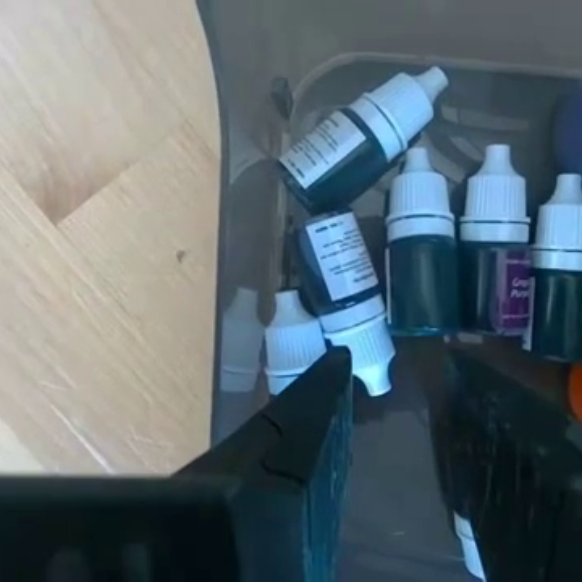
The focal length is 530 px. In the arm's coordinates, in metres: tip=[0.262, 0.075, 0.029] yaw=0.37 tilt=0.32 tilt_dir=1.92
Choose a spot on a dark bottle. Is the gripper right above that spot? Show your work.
Dark bottle: pixel (340, 159)
Going straight down, the gripper lands at: (392, 358)
Offset right in the picture ~ -0.014 m
Offset up in the picture ~ 0.049 m
Picture right, in the arm's axes = (cos(yaw), sin(yaw)) = (cos(0.37), sin(0.37)) = (0.932, 0.362)
Picture up, in the arm's axes = (-sin(yaw), cos(yaw)) = (-0.362, 0.932)
Move = offset right * picture right + offset up * picture up = -0.014 * (0.932, 0.362) + 0.049 * (-0.362, 0.932) = (-0.031, 0.041) m
Goal = tip + move = (0.262, 0.075) + (-0.031, 0.041) = (0.231, 0.116) m
Distance to move = sqrt((-0.031)**2 + 0.041**2) = 0.051 m
Lined up (within 0.02 m)? 0.051 >= 0.02, so no
